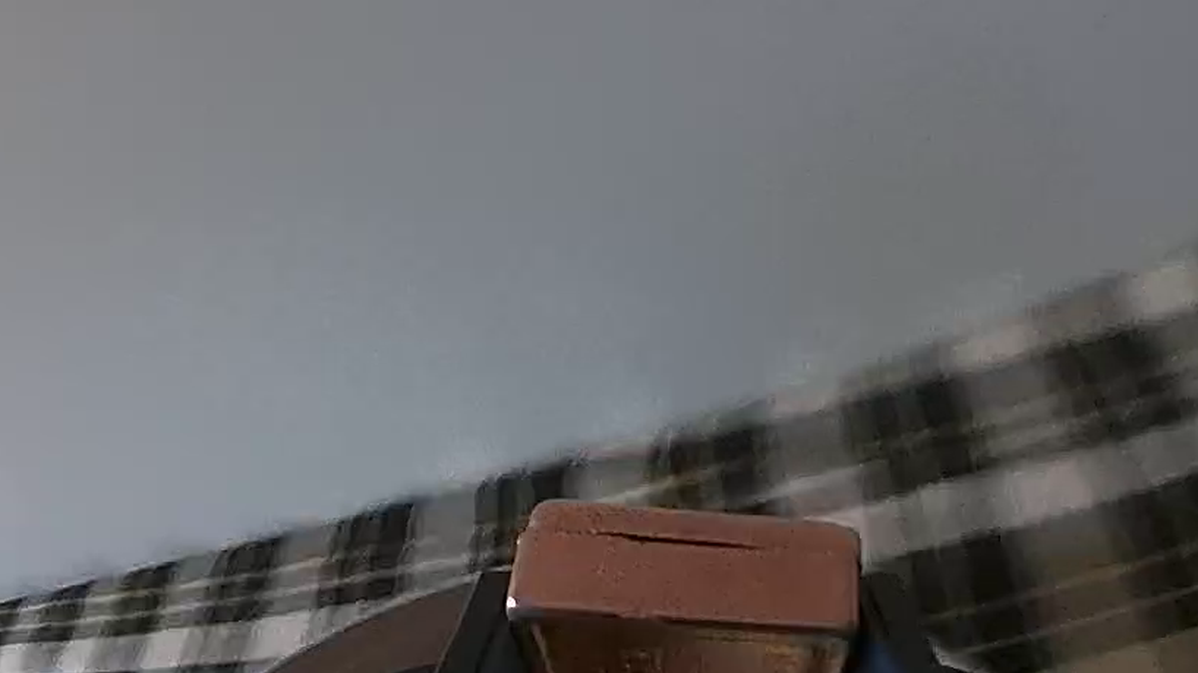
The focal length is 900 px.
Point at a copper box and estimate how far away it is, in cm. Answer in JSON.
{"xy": [684, 640], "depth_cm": 10.2}
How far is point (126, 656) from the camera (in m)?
0.33
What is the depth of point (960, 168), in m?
0.27
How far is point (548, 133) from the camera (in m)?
0.26
